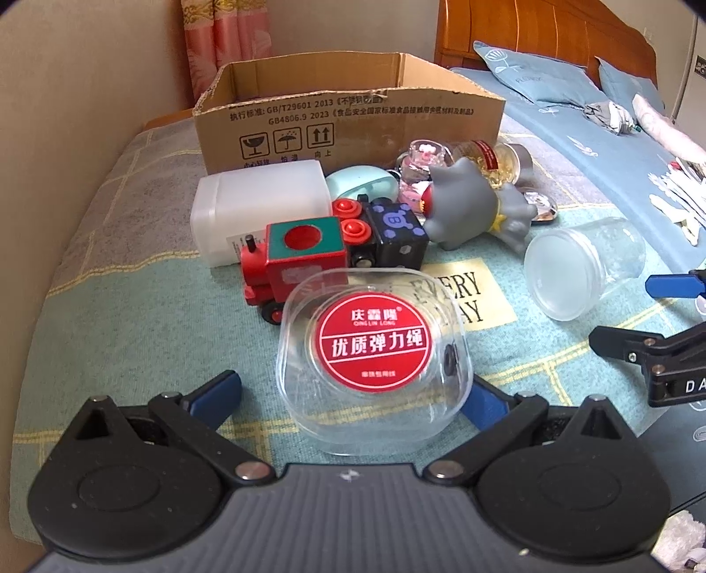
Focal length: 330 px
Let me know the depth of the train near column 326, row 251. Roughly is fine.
Approximately 6 inches
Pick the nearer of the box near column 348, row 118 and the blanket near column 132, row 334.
The blanket
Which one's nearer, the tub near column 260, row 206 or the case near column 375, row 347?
The case
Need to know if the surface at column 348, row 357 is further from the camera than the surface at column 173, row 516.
Yep
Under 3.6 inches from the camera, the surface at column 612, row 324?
Nope
